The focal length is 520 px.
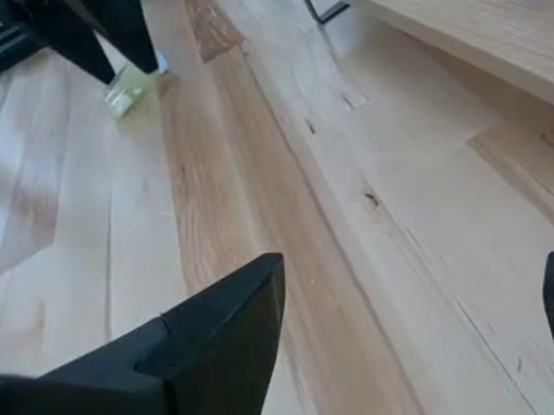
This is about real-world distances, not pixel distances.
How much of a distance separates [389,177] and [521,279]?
0.289ft

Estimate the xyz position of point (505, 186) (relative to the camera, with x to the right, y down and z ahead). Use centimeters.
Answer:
(9.9, -0.9, 21.1)

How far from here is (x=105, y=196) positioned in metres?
0.373

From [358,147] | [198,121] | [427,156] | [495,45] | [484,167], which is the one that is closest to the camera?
[495,45]

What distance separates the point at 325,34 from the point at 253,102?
0.076 meters

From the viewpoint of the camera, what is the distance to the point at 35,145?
1.607 ft

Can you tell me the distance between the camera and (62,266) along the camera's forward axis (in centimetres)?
34.3

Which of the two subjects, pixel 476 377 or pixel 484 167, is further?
pixel 484 167

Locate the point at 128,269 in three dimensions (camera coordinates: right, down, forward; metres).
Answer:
(-0.081, 0.034, 0.308)

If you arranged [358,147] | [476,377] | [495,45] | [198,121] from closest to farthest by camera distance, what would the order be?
[476,377] < [495,45] < [358,147] < [198,121]

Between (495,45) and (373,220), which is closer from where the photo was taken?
(495,45)

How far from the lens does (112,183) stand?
381 millimetres

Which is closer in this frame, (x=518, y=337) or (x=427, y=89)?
(x=518, y=337)

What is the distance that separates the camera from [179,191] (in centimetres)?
33.4

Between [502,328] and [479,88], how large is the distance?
13.8 cm

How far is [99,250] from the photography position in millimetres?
336

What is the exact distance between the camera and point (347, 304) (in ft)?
0.710

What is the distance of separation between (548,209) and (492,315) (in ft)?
0.169

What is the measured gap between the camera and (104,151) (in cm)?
42.0

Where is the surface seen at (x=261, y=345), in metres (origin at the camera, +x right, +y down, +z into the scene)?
(-0.002, 0.024, 0.092)

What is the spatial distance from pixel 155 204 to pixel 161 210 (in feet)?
0.035

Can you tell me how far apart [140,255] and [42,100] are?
32.5 cm

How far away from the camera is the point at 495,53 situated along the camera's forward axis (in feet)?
0.655
